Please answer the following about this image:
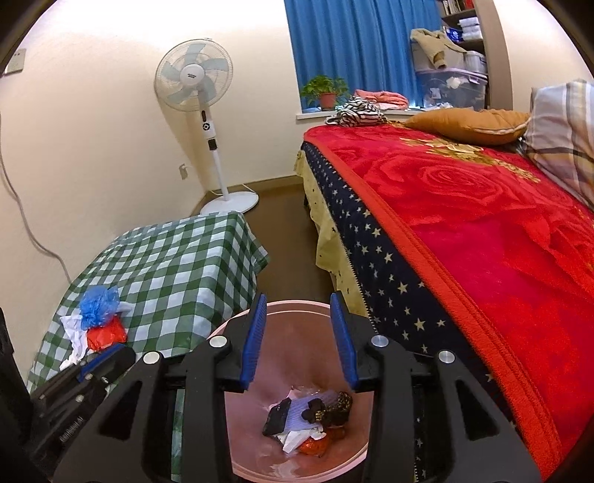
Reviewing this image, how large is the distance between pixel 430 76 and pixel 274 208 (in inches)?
76.86

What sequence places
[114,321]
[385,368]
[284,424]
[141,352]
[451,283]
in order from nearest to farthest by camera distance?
[385,368], [451,283], [141,352], [114,321], [284,424]

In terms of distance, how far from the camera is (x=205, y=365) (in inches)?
2.56

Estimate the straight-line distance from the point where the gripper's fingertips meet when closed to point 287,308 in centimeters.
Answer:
19.9

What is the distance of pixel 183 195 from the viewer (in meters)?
1.216

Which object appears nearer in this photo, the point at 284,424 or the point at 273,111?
the point at 284,424

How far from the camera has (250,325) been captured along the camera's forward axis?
9.3 centimetres

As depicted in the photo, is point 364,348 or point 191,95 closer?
point 364,348

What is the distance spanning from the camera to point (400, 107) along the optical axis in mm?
1319

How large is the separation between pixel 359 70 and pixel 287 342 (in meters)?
2.286

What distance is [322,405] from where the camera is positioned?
0.336 m

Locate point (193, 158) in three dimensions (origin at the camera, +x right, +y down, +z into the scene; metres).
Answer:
(-0.710, -0.591, 1.385)

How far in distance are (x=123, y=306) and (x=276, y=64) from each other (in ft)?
4.965

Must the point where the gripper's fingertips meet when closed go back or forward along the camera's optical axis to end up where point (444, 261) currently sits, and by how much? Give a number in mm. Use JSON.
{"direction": "forward", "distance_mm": 33}

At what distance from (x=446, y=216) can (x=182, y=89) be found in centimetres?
130.9

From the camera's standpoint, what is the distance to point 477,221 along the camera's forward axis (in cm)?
18.1

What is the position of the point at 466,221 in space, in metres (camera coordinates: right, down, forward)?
(0.174, -0.023, 0.186)

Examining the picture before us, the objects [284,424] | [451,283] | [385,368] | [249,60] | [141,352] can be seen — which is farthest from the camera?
[249,60]

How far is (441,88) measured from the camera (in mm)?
1399

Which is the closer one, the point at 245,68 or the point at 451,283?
the point at 451,283

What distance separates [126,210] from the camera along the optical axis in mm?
695

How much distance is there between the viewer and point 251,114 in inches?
51.21

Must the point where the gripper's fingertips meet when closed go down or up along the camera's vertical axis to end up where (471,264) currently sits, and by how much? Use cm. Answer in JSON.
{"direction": "up", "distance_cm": 2.0}

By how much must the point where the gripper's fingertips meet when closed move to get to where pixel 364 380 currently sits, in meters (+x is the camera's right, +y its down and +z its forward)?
(0.022, 0.009, -0.065)

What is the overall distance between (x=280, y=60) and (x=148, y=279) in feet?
4.786

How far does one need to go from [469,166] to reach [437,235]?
27.3 cm

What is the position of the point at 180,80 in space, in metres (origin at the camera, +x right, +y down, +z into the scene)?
(-0.592, -0.841, 0.833)
